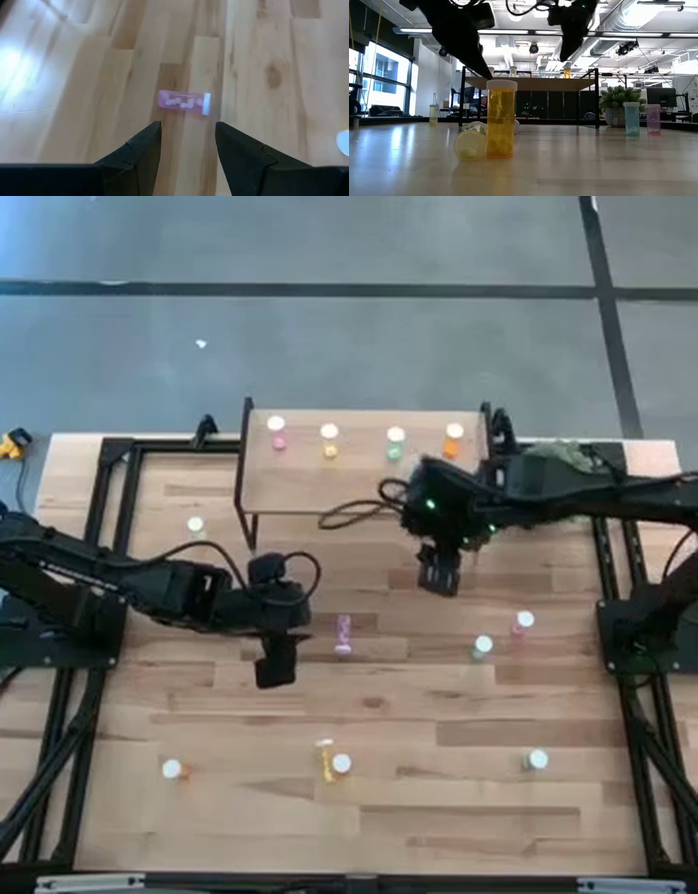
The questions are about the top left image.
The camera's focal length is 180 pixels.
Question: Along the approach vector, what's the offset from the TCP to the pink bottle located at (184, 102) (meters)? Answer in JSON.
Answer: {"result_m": 0.114}

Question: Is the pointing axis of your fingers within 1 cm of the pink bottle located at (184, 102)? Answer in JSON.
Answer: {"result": false}

